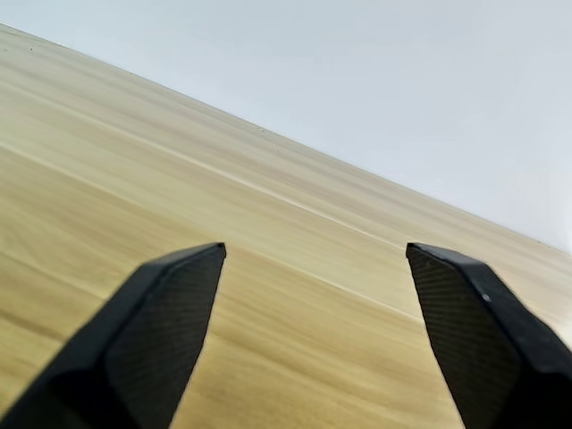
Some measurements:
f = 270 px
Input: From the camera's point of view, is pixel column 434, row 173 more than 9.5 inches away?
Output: yes
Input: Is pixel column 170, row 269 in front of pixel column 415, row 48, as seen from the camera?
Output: yes
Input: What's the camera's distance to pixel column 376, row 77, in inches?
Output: 17.3
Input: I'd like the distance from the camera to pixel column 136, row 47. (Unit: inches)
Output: 18.1
